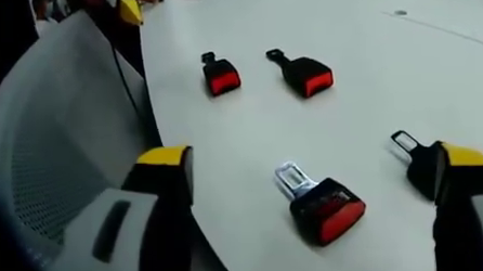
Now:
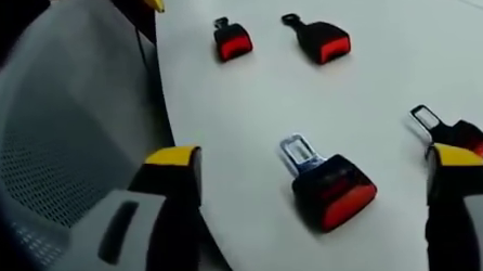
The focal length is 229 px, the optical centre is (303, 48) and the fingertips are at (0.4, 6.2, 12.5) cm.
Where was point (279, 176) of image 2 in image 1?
[278, 201]
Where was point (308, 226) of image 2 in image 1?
[306, 242]
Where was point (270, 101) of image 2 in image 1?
[261, 133]
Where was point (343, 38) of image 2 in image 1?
[326, 73]
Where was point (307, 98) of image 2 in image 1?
[295, 129]
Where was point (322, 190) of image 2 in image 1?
[316, 209]
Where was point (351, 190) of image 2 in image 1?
[343, 207]
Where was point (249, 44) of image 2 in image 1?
[238, 80]
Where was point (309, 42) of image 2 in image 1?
[294, 77]
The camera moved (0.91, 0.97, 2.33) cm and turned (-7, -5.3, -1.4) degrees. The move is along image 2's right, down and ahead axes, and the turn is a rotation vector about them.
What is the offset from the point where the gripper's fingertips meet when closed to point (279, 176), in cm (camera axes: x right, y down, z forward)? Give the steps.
Match in image 1: (278, 201)
Lens distortion: too large to triangulate
Depth by eye ≈ 17.2 cm
Right of the camera ≈ -2.0 cm
Down from the camera ≈ 10.8 cm
From the fingertips = (right, down, depth) - fingertips = (-2.0, 10.8, 17.2) - (0.4, 6.2, 12.5) = (-2.4, 4.6, 4.7) cm
Between the fingers? no
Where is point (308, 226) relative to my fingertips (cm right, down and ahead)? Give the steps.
Match in image 1: (306, 242)
Lens distortion: too large to triangulate
Depth by eye ≈ 13.3 cm
Right of the camera ≈ 0.3 cm
Down from the camera ≈ 13.2 cm
From the fingertips = (right, down, depth) - fingertips = (0.3, 13.2, 13.3) - (0.4, 6.2, 12.5) = (-0.1, 7.0, 0.8) cm
Between the fingers? no
